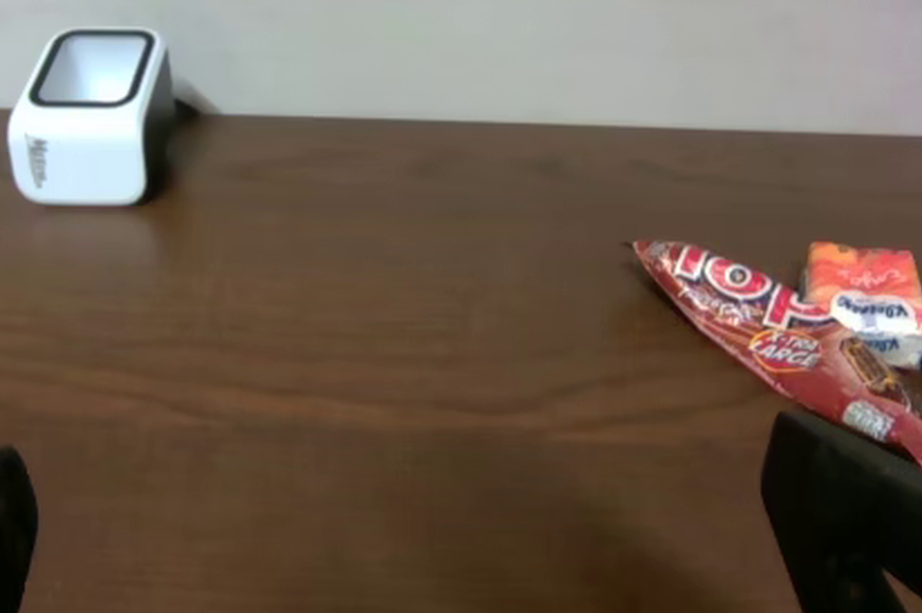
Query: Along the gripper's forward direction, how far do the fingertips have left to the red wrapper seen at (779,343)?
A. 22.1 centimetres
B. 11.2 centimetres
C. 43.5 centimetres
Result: A. 22.1 centimetres
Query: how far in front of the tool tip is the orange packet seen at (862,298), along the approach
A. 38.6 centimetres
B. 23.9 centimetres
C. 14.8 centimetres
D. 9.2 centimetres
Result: B. 23.9 centimetres
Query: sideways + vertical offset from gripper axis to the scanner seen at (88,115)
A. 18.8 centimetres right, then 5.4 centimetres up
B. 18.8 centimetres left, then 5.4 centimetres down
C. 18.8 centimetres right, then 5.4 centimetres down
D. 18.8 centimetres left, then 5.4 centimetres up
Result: B. 18.8 centimetres left, then 5.4 centimetres down
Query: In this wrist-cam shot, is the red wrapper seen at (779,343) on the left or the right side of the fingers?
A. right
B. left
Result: A. right
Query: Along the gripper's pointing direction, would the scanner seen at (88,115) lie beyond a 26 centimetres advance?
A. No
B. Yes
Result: B. Yes
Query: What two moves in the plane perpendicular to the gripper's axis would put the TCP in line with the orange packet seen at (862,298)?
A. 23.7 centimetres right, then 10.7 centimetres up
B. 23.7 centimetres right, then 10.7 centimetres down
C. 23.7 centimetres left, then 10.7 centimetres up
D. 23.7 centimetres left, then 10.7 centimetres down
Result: B. 23.7 centimetres right, then 10.7 centimetres down
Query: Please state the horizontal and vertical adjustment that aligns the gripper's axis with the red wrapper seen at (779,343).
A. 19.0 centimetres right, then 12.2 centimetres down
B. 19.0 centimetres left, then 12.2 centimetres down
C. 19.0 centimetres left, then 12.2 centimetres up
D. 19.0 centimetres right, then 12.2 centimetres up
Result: A. 19.0 centimetres right, then 12.2 centimetres down
